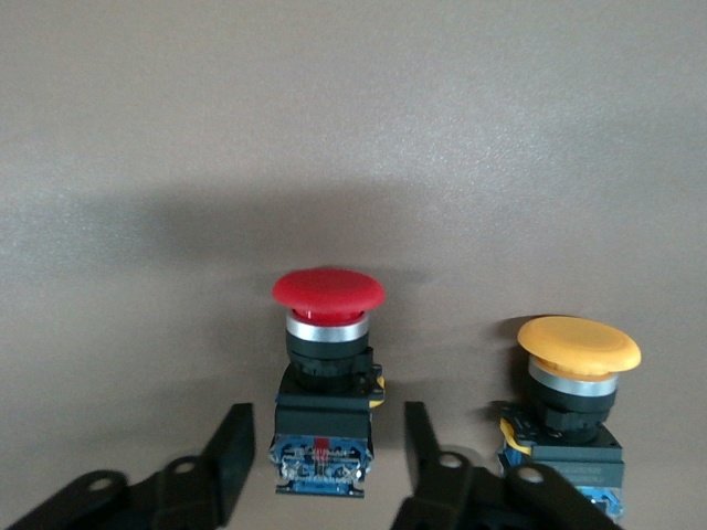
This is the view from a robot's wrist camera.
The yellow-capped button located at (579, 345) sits 6 in from the camera.
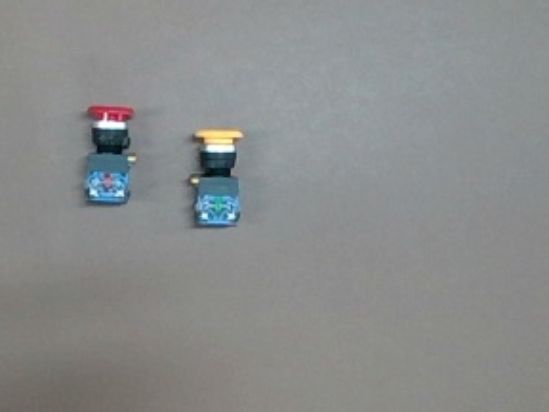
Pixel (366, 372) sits 25 in from the camera.
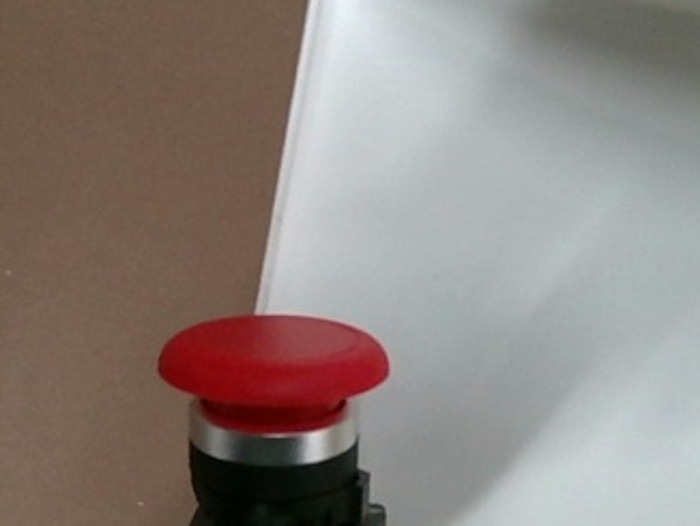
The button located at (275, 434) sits 5 in from the camera.
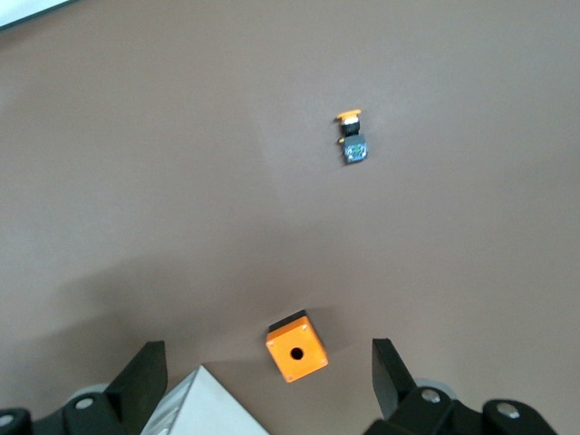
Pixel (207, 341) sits 24 in from the camera.
